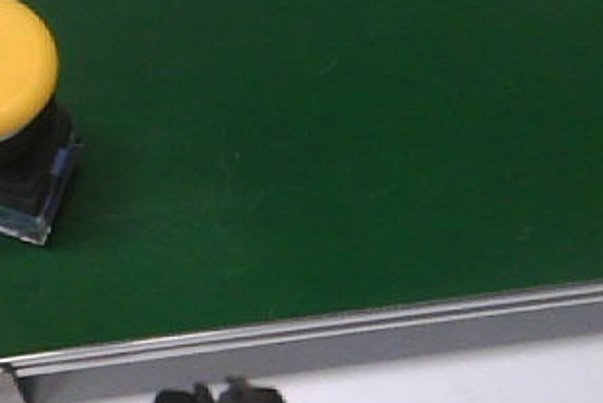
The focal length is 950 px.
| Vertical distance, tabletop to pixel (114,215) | 2.7 inches |
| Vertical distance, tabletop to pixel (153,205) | 2.7 inches |
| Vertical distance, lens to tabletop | 13.1 inches |
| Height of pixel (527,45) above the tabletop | 2.7 inches |
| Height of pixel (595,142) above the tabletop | 2.7 inches |
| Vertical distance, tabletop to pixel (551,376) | 0.0 inches |
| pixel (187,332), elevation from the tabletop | 2.7 inches |
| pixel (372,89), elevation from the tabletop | 2.7 inches |
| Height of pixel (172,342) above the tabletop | 2.6 inches |
